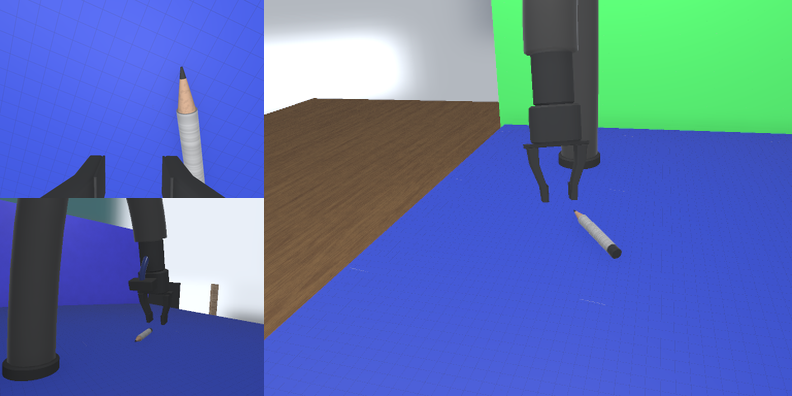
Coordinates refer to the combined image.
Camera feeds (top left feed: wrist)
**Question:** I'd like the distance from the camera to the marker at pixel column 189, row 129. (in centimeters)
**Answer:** 14.3 cm

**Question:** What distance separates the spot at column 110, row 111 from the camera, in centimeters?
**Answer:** 15.6 cm

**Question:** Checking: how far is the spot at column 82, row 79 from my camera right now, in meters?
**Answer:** 0.147 m

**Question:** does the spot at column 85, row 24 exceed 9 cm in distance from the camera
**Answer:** Yes

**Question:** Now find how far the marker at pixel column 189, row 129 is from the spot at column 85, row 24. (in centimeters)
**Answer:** 11.0 cm

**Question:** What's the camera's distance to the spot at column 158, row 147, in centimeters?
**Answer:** 16.8 cm

